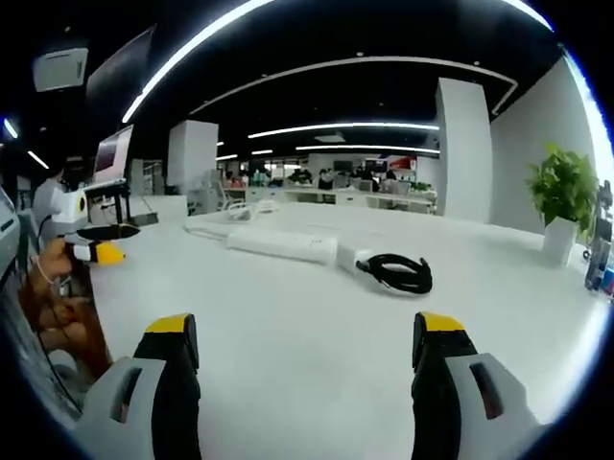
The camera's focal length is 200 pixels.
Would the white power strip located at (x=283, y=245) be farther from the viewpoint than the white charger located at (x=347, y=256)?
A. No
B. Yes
B. Yes
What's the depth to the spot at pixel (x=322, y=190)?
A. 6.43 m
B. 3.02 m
B. 3.02 m
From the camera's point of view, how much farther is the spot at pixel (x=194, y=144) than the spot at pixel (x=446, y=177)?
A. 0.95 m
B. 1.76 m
B. 1.76 m
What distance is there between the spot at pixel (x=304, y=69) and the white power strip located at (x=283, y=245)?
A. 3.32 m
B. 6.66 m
A. 3.32 m
